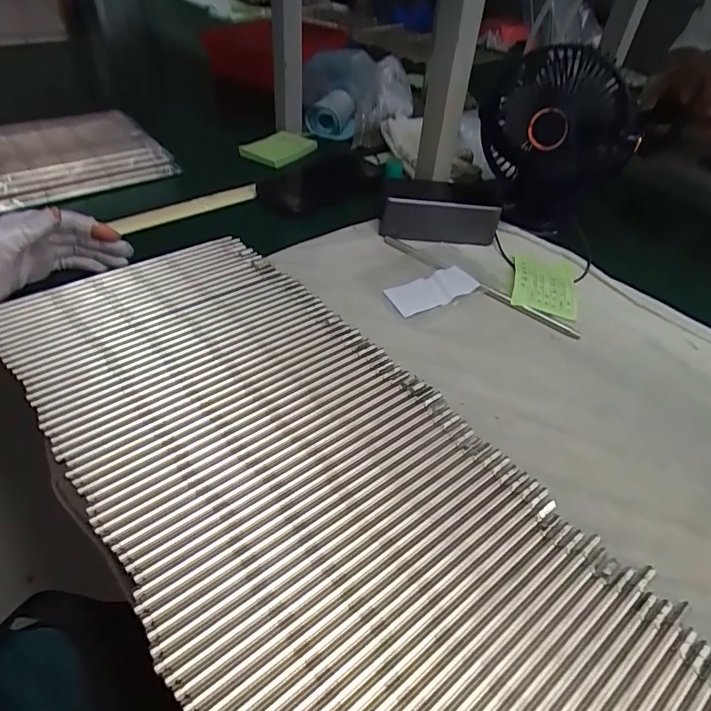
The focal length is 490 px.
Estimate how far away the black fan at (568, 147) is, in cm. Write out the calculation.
Edge pixels: (551, 44), (551, 228)
True size ≈ 20.7 cm
Size in pixels = 228 - 44 = 184 px
Depth = focal length × true size / size in pixels = 490 × 20.7 / 184 = 55.1 cm
